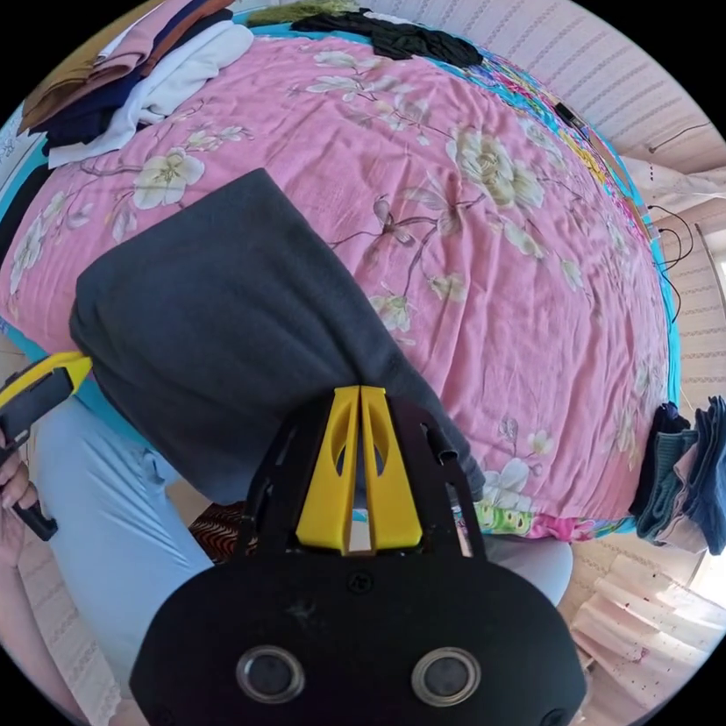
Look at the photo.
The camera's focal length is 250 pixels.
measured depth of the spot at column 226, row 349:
14.7 cm
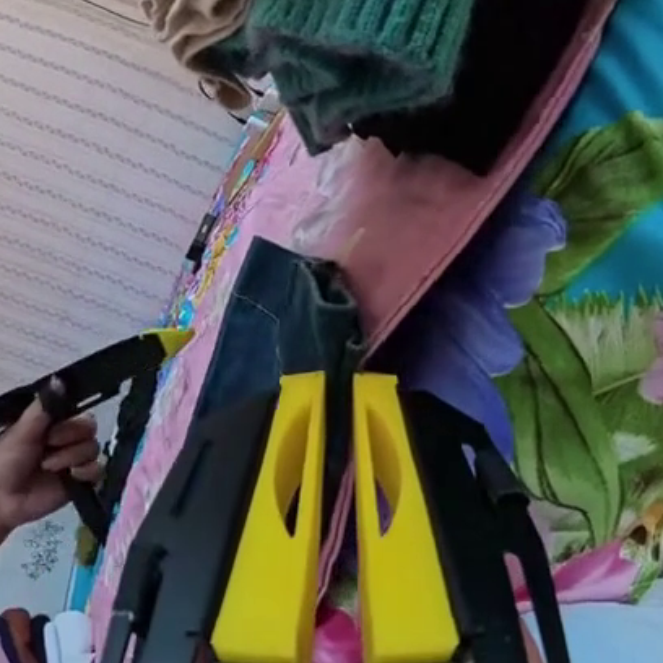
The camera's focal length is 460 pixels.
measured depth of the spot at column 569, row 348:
15.9 cm
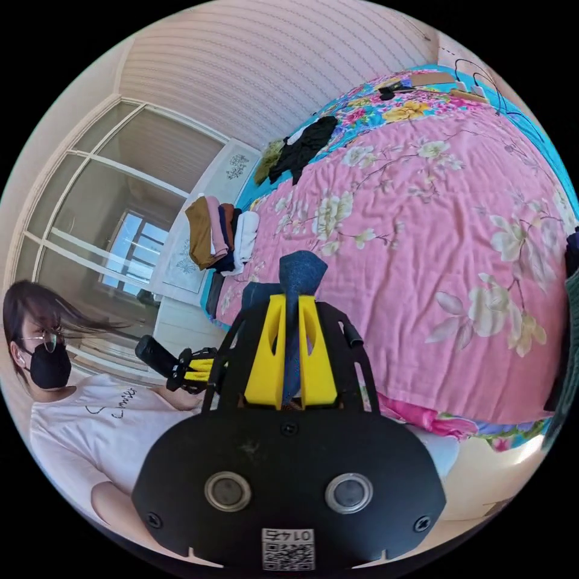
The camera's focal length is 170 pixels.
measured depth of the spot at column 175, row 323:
140.8 cm
